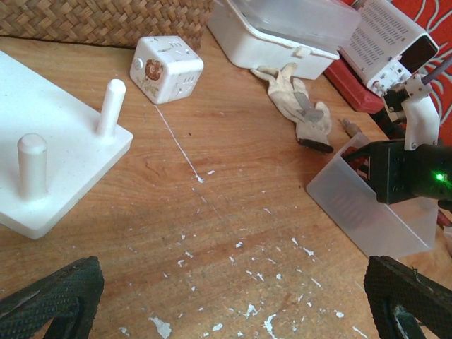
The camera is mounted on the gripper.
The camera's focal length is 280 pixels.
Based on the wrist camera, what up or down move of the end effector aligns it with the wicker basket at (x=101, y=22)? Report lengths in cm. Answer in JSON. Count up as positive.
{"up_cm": 9.2}

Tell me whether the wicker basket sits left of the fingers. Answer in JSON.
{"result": true}

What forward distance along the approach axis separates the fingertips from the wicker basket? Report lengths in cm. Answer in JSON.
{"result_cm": 27.6}

